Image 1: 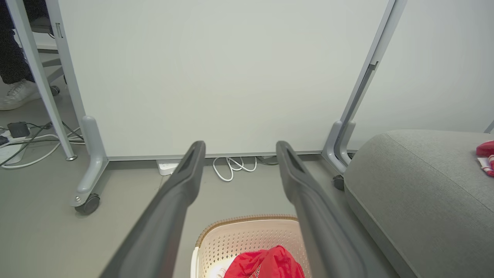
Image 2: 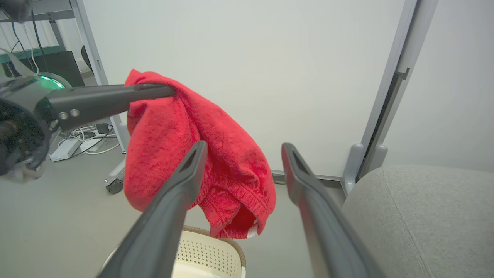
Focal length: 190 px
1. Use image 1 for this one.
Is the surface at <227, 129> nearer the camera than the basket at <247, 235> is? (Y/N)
N.
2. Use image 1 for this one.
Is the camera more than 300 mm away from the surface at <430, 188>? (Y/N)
Y.
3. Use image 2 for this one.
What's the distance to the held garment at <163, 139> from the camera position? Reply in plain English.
Around 136 mm.
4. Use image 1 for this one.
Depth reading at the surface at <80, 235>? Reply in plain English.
Maybe 506 mm.
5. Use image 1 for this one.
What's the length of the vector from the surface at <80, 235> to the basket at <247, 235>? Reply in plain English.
I get 472 mm.
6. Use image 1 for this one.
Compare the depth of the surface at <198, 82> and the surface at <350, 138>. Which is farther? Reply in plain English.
It's the surface at <350, 138>.
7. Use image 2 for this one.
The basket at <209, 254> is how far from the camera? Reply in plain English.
It's 493 mm away.
